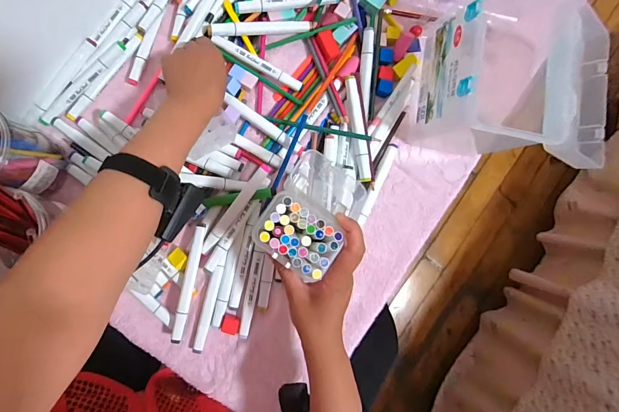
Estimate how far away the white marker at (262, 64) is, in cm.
49.0
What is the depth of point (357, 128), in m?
0.485
